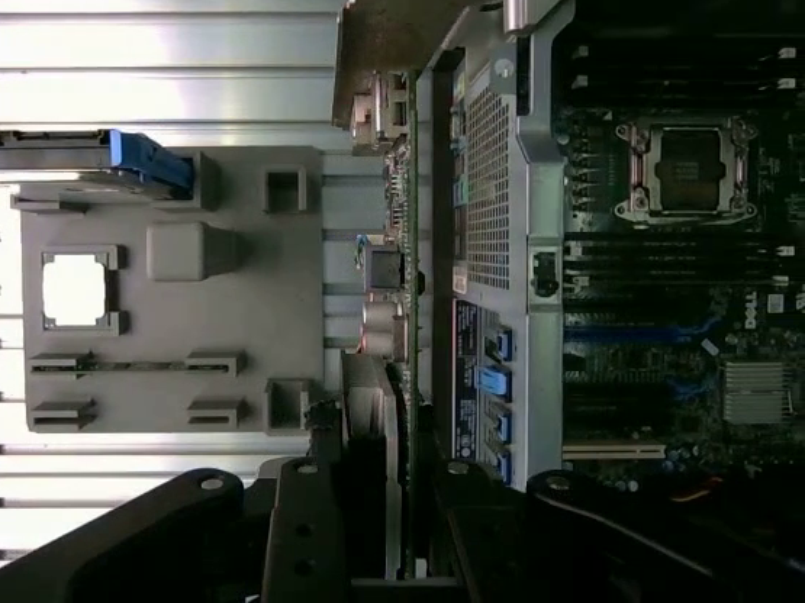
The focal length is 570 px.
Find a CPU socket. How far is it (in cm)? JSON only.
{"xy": [691, 164], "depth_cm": 39.7}
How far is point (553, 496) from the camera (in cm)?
9.9
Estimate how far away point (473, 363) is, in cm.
40.5
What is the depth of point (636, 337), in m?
0.401
